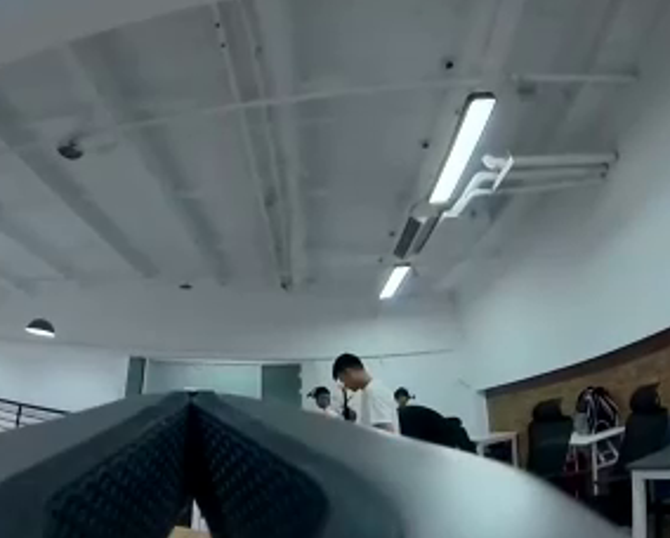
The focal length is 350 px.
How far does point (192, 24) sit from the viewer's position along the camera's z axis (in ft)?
5.82

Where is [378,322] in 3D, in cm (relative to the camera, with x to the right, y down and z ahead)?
(68.9, 82.5, 584.2)

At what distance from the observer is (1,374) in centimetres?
450.4

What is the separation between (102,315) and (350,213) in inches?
182.21

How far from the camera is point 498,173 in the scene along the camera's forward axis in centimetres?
256.4

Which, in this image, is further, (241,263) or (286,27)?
(241,263)

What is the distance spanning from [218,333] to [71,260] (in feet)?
8.95

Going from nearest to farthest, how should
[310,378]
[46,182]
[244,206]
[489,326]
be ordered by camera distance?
1. [46,182]
2. [244,206]
3. [489,326]
4. [310,378]

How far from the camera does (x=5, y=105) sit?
1.81 metres

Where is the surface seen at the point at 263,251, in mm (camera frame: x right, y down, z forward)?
(-982, -238, 4915)

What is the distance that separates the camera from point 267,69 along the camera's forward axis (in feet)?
7.06

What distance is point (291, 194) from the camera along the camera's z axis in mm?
3456

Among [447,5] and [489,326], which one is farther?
[489,326]

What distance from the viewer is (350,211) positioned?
159.23 inches

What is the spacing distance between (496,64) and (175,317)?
5.49 metres

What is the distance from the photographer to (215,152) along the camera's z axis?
292.9cm

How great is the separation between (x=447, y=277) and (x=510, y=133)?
3127 mm

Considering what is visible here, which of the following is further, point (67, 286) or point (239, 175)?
point (67, 286)

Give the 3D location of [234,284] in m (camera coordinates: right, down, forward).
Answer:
(-1.645, 0.283, 5.828)

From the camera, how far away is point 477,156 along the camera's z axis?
9.381 feet

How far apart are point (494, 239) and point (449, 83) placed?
2491 millimetres

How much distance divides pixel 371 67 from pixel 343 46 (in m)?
0.28

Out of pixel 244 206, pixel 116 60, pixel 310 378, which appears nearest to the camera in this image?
pixel 116 60
